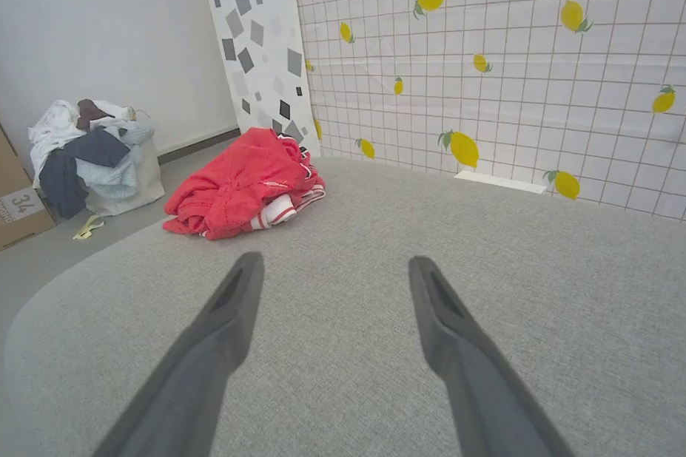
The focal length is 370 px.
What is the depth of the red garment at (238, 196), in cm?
43.9
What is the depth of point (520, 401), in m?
0.064
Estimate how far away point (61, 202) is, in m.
1.322
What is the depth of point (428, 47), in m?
0.923
